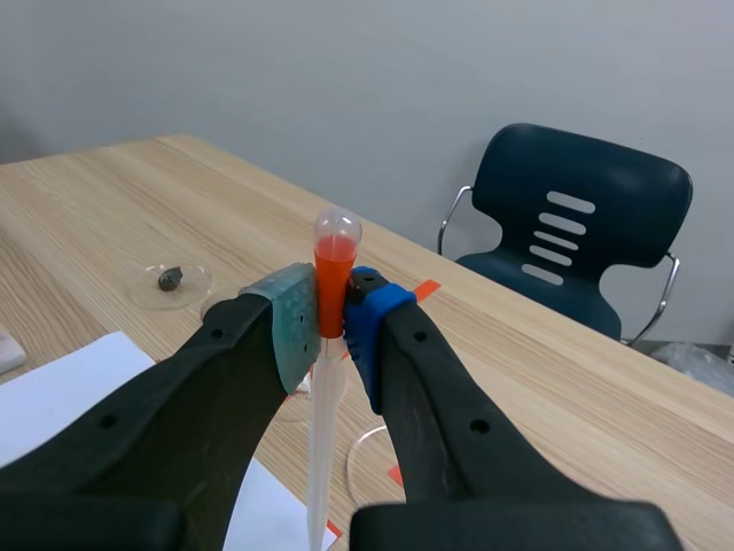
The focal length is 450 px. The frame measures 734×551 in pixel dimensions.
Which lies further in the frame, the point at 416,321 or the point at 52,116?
the point at 52,116

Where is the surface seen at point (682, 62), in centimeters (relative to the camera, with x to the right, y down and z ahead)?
(69.2, -47.2, 99.2)

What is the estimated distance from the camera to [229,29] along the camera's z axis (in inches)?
39.35

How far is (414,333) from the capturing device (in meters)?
0.088

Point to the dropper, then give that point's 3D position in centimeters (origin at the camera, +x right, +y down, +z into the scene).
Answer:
[334,268], at (-1.0, -0.1, 11.3)

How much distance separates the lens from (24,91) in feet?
3.493

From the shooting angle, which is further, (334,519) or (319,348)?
(334,519)

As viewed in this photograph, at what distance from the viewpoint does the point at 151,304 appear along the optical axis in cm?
48.7

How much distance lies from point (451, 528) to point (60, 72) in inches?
52.67

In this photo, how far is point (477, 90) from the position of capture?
3.536 feet

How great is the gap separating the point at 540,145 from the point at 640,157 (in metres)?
0.207

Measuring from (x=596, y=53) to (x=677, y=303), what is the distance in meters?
0.898

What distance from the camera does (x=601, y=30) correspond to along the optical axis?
0.973 m

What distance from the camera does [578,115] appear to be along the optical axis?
1.089 metres

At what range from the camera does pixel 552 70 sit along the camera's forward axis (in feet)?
3.394

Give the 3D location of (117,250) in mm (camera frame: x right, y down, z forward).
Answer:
(-323, -28, 561)

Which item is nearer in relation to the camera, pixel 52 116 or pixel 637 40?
pixel 637 40

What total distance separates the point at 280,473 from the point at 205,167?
0.615 meters
